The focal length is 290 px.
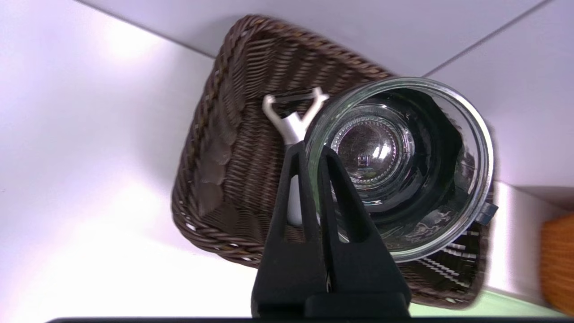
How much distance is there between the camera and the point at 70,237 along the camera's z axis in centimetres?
26.4

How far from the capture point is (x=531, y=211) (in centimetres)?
45.8

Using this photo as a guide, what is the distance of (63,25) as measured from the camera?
303 mm

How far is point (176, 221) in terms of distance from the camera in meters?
0.20

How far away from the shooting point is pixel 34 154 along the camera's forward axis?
0.886ft

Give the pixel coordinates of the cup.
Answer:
(399, 166)

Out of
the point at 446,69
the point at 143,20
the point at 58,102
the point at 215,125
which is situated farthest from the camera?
the point at 143,20

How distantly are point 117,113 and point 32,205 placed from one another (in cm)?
11.3

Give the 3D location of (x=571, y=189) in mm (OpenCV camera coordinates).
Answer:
(422, 44, 422)

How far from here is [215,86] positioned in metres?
0.22

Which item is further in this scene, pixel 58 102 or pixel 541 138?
pixel 541 138

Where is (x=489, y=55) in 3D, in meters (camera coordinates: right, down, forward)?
(0.169, -0.086, 0.237)

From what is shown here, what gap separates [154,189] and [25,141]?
12.4 centimetres

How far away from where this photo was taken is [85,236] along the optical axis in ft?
0.88

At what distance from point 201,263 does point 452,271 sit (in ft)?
0.83

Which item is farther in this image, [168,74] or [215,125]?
[168,74]

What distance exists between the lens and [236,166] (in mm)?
309

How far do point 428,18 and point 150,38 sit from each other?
0.941ft
